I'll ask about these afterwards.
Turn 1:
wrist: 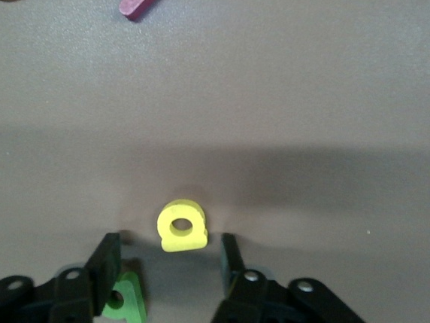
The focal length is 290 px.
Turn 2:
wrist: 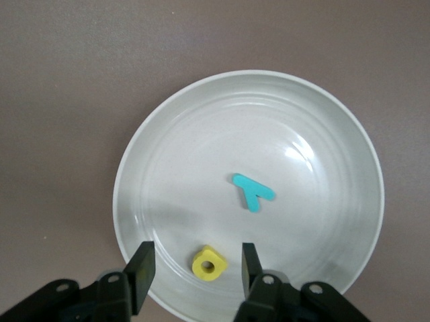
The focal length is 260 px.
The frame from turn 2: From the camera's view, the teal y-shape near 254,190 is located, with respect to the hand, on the right.
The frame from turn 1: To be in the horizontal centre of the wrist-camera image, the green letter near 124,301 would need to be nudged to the right.
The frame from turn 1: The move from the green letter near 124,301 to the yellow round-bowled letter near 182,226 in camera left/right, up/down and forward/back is 3.2 cm to the right, 4.2 cm up and 0.1 cm back.
